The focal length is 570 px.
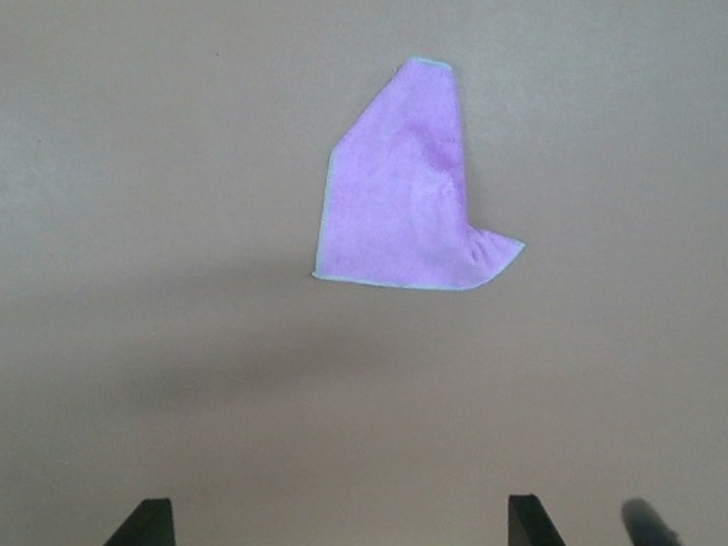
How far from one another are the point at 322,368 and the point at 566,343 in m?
0.275

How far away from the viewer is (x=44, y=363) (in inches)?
25.44

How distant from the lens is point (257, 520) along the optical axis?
676mm

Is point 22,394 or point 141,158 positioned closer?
point 141,158

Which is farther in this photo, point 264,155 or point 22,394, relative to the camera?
point 22,394

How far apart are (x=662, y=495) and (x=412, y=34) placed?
60.0 cm

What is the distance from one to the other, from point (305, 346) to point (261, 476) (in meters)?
0.172

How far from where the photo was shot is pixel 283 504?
2.200 feet

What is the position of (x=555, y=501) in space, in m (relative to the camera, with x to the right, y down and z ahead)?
(0.231, 0.275, 0.662)

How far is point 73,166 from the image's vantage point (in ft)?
1.986

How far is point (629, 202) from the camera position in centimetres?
59.6

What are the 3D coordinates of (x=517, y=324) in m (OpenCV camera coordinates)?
(0.171, 0.057, 0.624)

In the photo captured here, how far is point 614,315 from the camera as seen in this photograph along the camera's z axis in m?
0.619

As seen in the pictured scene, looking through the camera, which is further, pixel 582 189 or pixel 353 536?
pixel 353 536

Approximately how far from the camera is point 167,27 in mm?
578

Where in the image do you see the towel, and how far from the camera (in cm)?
[406, 192], 59.5 cm

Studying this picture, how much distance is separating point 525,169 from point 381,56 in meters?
0.187

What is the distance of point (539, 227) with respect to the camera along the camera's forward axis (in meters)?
0.604
